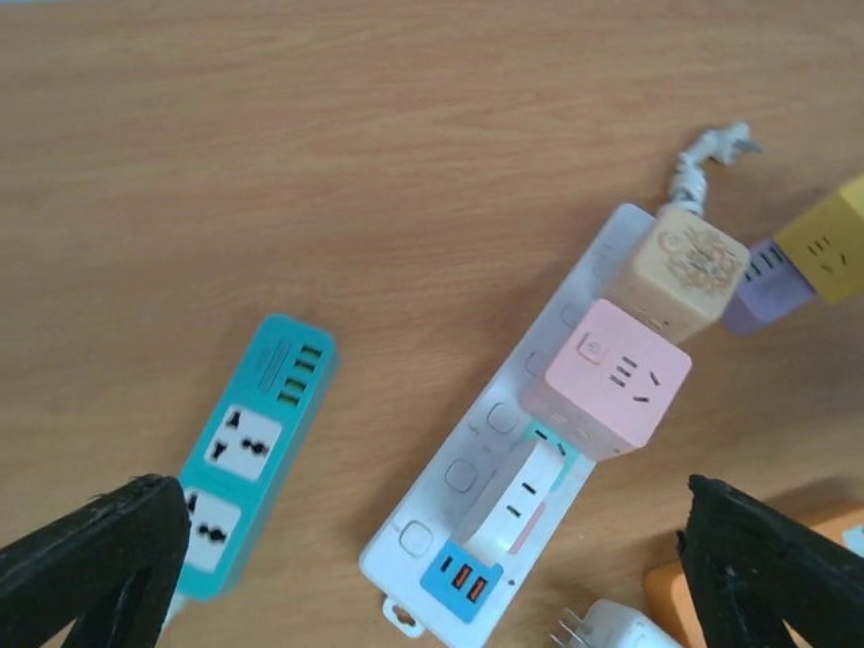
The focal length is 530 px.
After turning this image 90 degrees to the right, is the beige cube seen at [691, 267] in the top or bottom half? bottom
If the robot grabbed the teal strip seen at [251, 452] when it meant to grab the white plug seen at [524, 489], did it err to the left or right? left
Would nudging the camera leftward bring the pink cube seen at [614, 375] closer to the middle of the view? no
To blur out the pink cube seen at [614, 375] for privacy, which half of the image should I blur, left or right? right
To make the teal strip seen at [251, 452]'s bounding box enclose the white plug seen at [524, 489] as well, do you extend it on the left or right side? right
